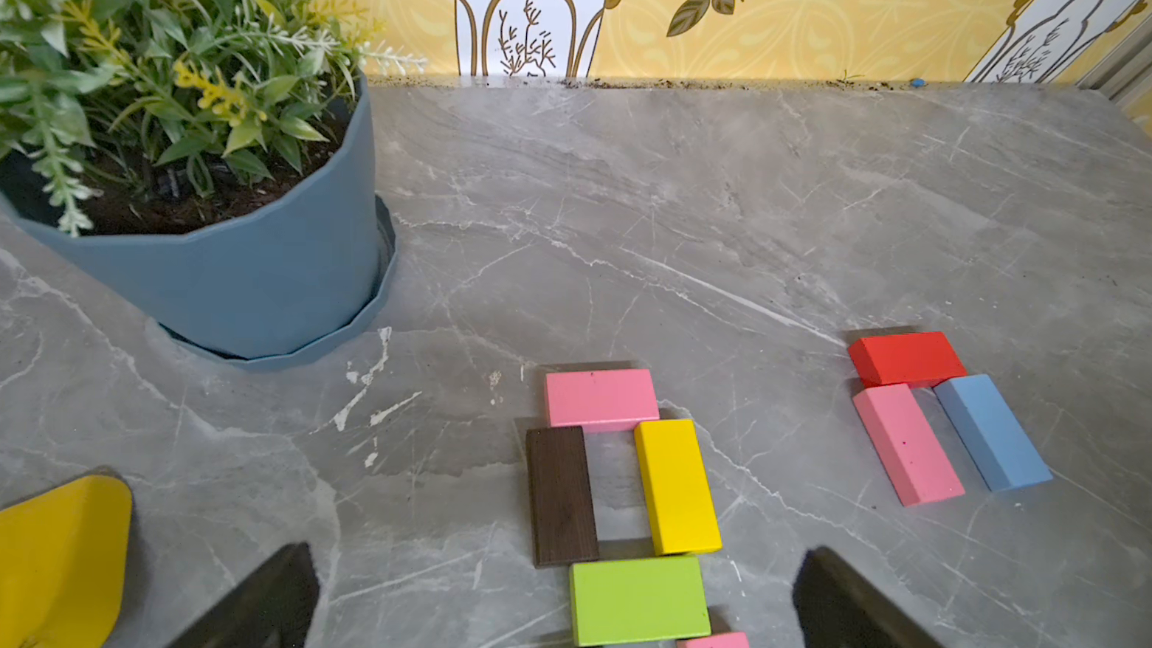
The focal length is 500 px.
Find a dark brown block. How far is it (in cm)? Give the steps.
Location: (559, 483)
Endpoints: (530, 499), (590, 491)
Size in the image = sqrt((590 - 530)^2 + (499 - 491)^2) = 61 px
Actual size: about 2.9 cm
Distance from the camera = focal length * actual size / size in the image = 500 * 2.9 / 61 = 23.8 cm
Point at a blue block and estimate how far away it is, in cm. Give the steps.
Location: (1007, 459)
Endpoints: (966, 448), (1016, 419)
Size in the image = sqrt((1016 - 966)^2 + (448 - 419)^2) = 58 px
Actual size: about 3.1 cm
Distance from the camera = focal length * actual size / size in the image = 500 * 3.1 / 58 = 26.7 cm
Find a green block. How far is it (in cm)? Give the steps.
Location: (638, 600)
Endpoints: (574, 605), (704, 596)
Size in the image = sqrt((704 - 574)^2 + (605 - 596)^2) = 130 px
Actual size: about 5.9 cm
Distance from the camera = focal length * actual size / size in the image = 500 * 5.9 / 130 = 22.7 cm
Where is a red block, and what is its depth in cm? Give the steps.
Location: (919, 360)
Endpoints: (855, 365), (958, 357)
Size in the image = sqrt((958 - 855)^2 + (365 - 357)^2) = 103 px
Actual size: about 6.5 cm
Distance from the camera = focal length * actual size / size in the image = 500 * 6.5 / 103 = 31.6 cm
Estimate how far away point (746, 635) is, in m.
0.220
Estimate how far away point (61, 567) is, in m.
0.197
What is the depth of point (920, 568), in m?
0.254
